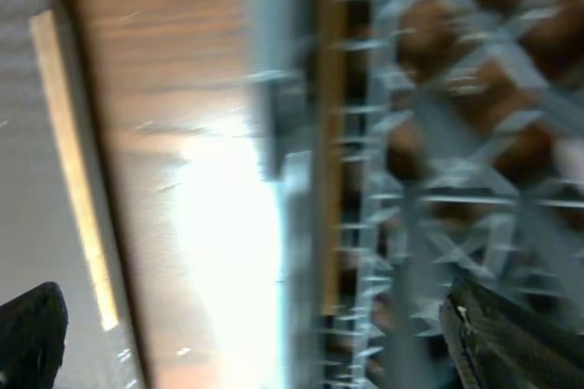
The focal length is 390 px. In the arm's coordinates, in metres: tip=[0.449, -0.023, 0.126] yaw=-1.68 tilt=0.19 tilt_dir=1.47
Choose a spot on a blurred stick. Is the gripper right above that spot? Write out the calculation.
Blurred stick: at (330, 163)
Spot straight below the gripper: (296, 134)
Offset right in the picture ≈ 0.019 m
Offset up in the picture ≈ -0.008 m
Picture right, in the arm's axes = (cos(yaw), sin(yaw)) = (cos(-1.68), sin(-1.68)) = (-0.109, -0.994)
Picture up, in the arm's axes = (-sin(yaw), cos(yaw)) = (0.994, -0.109)
Move = offset right × picture right + offset up × picture up = 0.019 × (-0.109, -0.994) + (-0.008) × (0.994, -0.109) = (-0.010, -0.018) m
New position = tip + move = (0.449, -0.023) + (-0.010, -0.018) = (0.439, -0.041) m
Distance to move = √((-0.010)² + (-0.018)²) = 0.021 m
Lined up (within 0.02 m)? 0.021 ≥ 0.02, so no
